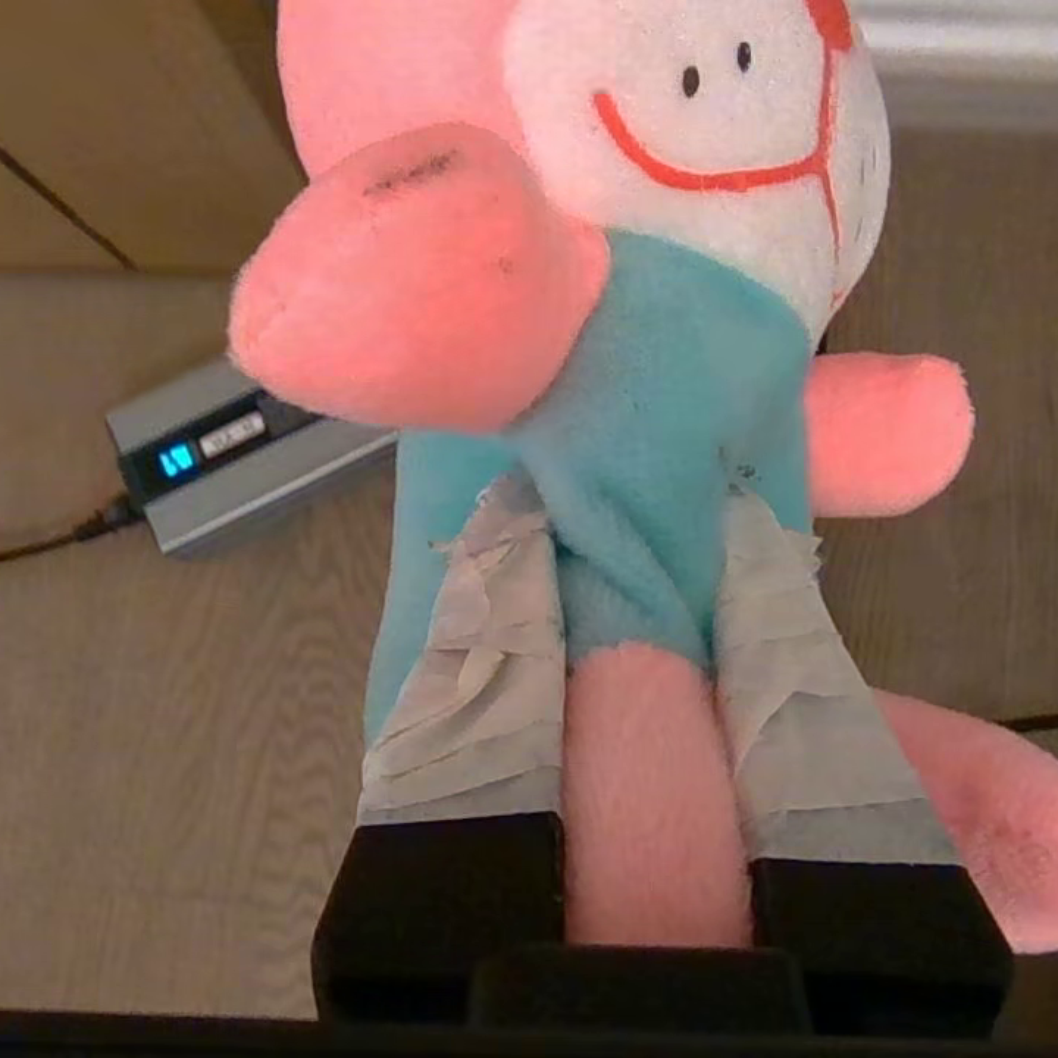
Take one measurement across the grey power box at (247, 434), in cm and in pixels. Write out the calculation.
Physical span ≈ 10.6 cm
Edge pixels: (211, 363), (286, 508)
Span in the image = √((286 − 211)² + (508 − 363)²) = 163 px
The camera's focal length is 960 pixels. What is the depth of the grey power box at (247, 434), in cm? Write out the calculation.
Depth = focal length × physical span ÷ span in the image = 960 × 10.6 ÷ 163 = 62.4 cm
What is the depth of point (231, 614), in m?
0.653
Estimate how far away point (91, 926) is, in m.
0.637
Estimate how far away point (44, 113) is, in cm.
47.2
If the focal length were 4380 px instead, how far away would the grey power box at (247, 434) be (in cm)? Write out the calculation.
Depth = focal length × physical span ÷ span in the image = 4380 × 10.6 ÷ 163 = 284.8 cm
